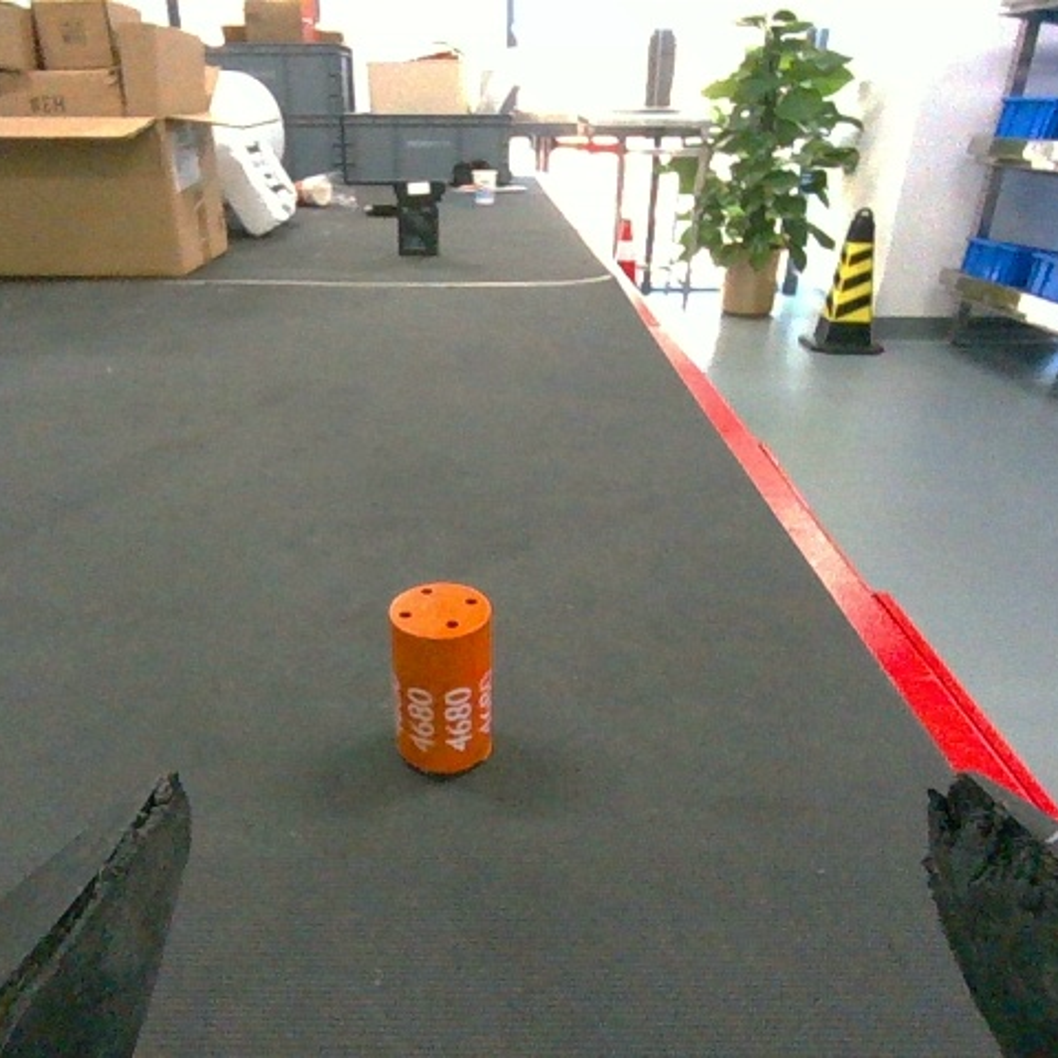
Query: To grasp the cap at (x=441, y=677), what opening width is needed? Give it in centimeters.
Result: The cap at (x=441, y=677) is roughly 4.4 centimeters across.
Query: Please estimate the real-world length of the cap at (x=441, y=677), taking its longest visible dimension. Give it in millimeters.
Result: The estimate for the length of the cap at (x=441, y=677) is 87 millimeters.
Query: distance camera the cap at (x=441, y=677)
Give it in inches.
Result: Relative to the camera, the cap at (x=441, y=677) sits at a depth of 14.8 inches.
